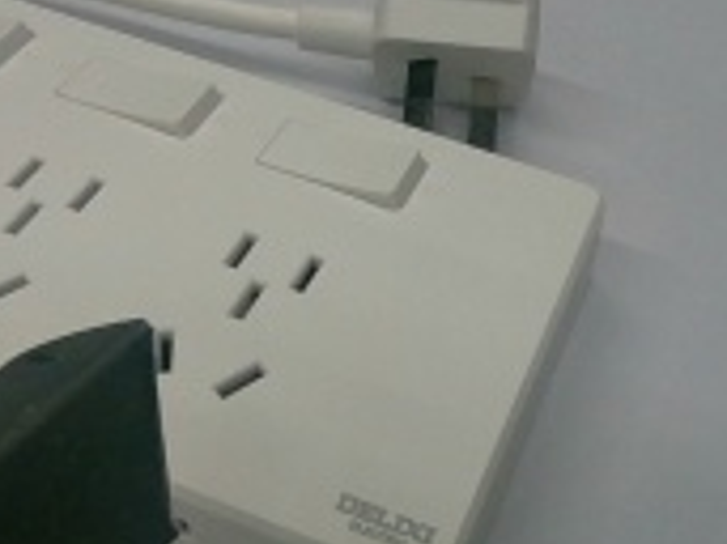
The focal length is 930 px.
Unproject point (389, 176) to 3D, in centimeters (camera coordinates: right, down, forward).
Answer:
(0.5, -1.8, 17.3)

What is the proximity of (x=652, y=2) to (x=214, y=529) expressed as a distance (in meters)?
0.19

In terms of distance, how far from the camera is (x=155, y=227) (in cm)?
17.1

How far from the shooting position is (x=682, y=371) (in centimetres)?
17.6

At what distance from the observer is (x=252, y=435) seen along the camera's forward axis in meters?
0.14

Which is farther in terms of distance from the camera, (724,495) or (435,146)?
(435,146)

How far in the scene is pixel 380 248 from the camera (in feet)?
0.55

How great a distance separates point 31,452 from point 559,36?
20.0cm

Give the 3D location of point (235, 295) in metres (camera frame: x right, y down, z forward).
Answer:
(-0.021, 0.004, 0.161)

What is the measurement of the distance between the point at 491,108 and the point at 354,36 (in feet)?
0.11

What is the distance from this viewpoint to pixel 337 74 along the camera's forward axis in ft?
0.77

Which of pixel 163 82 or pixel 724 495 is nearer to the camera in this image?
pixel 724 495

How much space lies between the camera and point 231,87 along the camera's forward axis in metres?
0.19

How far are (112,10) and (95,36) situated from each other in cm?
4.0

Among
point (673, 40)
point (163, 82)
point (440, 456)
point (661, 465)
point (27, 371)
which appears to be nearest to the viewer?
point (27, 371)

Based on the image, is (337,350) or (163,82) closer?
(337,350)

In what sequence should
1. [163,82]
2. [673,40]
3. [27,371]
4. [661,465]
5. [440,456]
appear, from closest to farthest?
1. [27,371]
2. [440,456]
3. [661,465]
4. [163,82]
5. [673,40]

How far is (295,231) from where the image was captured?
169mm

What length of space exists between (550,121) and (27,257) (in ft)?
0.40

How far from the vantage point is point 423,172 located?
17.7cm

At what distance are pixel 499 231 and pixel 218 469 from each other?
65 mm

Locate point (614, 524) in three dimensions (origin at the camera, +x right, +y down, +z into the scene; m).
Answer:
(0.044, 0.045, 0.157)

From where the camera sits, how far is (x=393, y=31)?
0.20 meters
